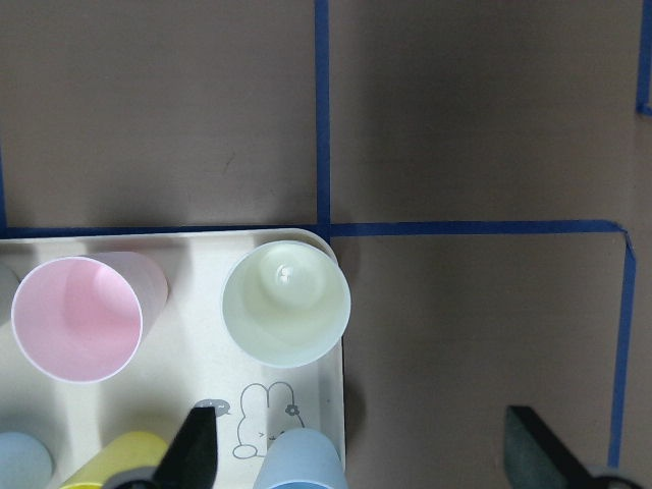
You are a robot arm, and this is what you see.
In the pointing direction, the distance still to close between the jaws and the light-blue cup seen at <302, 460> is 150 mm.
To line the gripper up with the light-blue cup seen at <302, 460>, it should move 32 mm left and 106 mm down.
